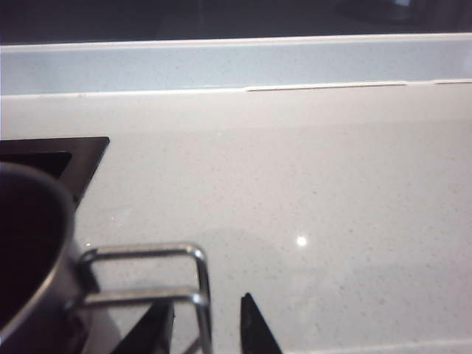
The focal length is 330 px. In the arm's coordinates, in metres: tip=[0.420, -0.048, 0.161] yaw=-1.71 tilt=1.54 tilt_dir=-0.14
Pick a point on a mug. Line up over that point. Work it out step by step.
Mug: pixel (33, 258)
Where the gripper would land: below the image
Error right in the image ~ -0.060 m
Error up in the image ~ 0.017 m
Image right, in the arm's axes = (cos(yaw), sin(yaw)) = (cos(-1.71), sin(-1.71)) = (-0.139, -0.990)
Image up, in the arm's axes = (-sin(yaw), cos(yaw)) = (0.990, -0.139)
Move = error right * image right + error up * image up = -0.060 * (-0.139, -0.990) + 0.017 * (0.990, -0.139) = (0.025, 0.057) m
Goal = tip + move = (0.420, -0.048) + (0.025, 0.057) = (0.445, 0.009) m
Distance to move = sqrt(0.025**2 + 0.057**2) = 0.062 m
Already lined up (within 0.02 m)? 0.062 >= 0.02, so no
